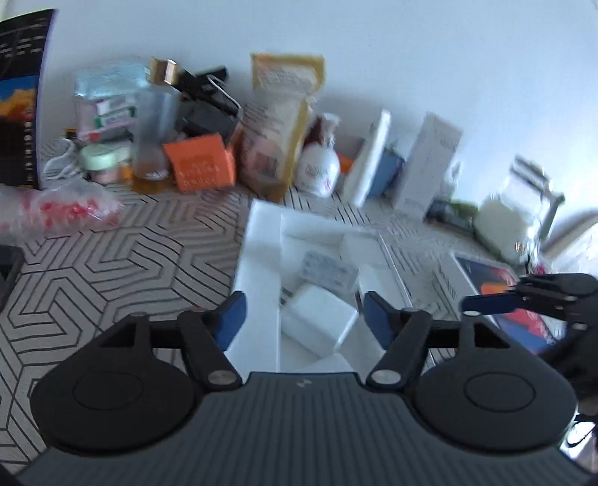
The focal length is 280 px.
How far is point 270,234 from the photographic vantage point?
0.296 metres

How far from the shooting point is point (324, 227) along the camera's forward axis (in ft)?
1.149

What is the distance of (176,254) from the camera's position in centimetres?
26.8

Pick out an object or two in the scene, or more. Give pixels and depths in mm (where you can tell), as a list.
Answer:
- small grey-printed packet (326, 267): 264 mm
- yellow bag (276, 126): 369 mm
- white pump bottle (318, 168): 464 mm
- orange box (202, 164): 350 mm
- white compartment tray (259, 261): 253 mm
- plastic bag (55, 209)

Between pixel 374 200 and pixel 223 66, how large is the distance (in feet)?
1.348

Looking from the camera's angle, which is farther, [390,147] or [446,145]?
[390,147]

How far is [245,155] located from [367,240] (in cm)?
22.0

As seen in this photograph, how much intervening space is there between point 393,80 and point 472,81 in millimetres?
222

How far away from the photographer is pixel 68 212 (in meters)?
0.216

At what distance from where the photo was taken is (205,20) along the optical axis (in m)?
0.398

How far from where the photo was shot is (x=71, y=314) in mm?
165

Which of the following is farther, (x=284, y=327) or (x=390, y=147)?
(x=390, y=147)

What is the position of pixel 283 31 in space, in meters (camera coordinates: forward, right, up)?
(0.435, -0.037, 0.382)

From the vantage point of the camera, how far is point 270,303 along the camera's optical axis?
0.717 feet

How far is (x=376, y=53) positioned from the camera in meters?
0.474

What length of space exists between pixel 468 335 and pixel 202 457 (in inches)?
3.25

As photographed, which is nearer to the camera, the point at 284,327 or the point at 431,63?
the point at 284,327

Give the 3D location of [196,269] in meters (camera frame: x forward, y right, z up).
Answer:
(0.260, -0.105, -0.038)
